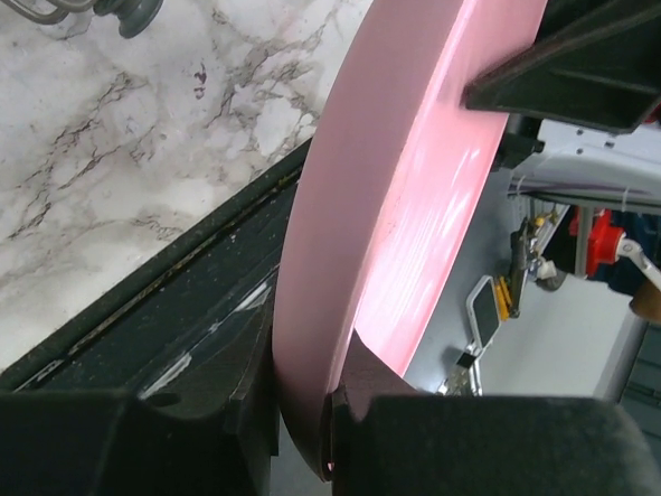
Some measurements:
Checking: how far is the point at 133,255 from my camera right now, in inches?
12.4
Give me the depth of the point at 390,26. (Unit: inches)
3.1
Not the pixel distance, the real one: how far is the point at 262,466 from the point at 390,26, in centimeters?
8.7
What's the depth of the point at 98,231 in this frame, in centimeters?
29.4
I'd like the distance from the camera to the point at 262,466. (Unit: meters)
0.086
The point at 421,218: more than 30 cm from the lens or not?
no
